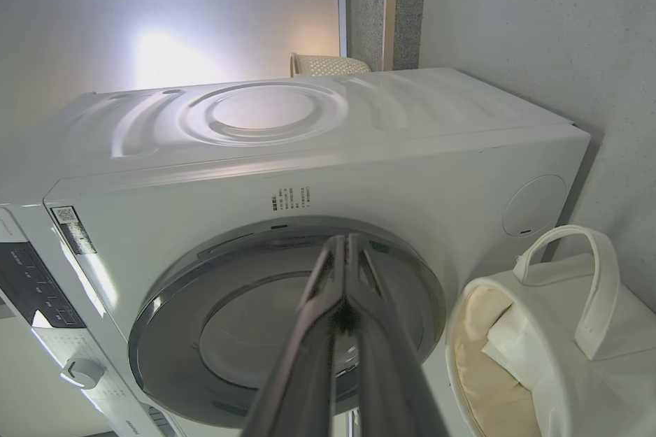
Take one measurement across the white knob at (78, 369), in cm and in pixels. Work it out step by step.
Physical size: about 5.8 cm
Edge pixels: (66, 363), (99, 381)
Apparent size = sqrt((99 - 66)^2 + (381 - 363)^2) = 38 px
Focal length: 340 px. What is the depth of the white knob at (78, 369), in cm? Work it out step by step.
Distance from the camera = focal length * physical size / apparent size = 340 * 5.8 / 38 = 51.9 cm
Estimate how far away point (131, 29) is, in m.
1.104
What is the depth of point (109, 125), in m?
0.515
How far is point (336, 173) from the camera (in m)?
0.420
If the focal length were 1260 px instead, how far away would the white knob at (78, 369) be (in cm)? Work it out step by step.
Distance from the camera = focal length * physical size / apparent size = 1260 * 5.8 / 38 = 192.3 cm
